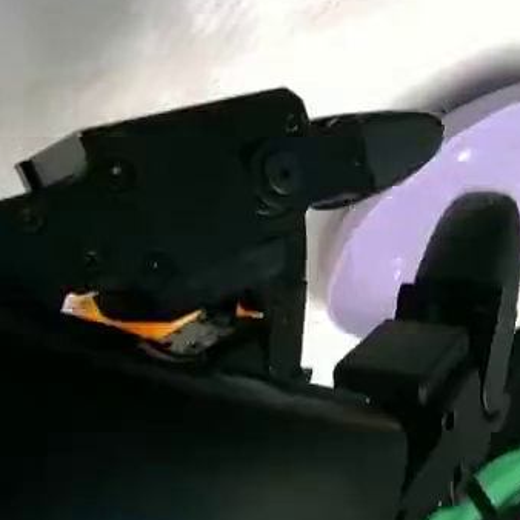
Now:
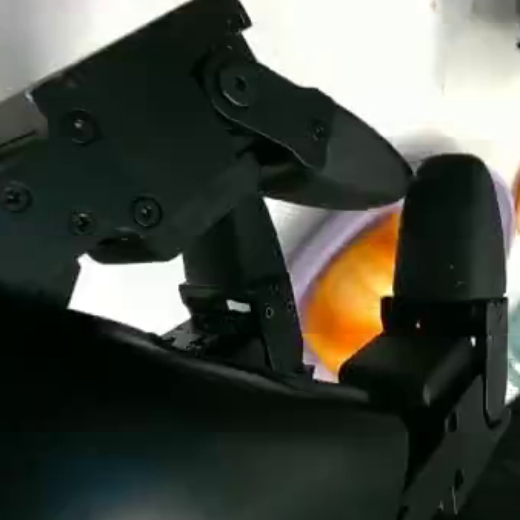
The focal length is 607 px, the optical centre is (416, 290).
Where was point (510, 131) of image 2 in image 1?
out of view
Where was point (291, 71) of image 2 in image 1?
out of view
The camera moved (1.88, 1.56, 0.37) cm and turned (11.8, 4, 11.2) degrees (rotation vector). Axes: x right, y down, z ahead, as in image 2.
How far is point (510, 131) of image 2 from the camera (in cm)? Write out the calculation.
Match in image 1: out of view, so can't triangulate
Depth by eye ≈ 36.8 cm
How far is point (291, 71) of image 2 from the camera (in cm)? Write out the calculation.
Match in image 1: out of view, so can't triangulate
Depth by eye ≈ 22.8 cm
